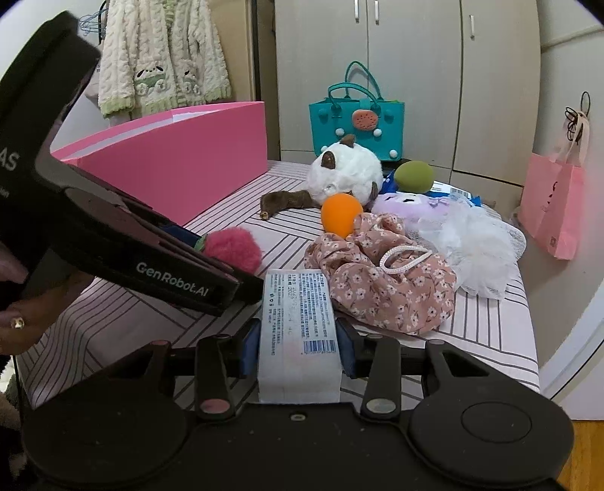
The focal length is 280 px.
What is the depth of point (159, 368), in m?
0.069
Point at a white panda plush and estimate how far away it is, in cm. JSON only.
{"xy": [347, 167], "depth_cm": 26.3}
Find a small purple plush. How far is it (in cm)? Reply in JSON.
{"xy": [412, 207], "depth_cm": 22.8}
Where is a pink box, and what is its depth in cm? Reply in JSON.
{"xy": [179, 161], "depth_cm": 26.0}
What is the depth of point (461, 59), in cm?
66.0
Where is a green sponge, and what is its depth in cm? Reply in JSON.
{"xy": [414, 176], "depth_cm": 27.9}
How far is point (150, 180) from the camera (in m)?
0.234
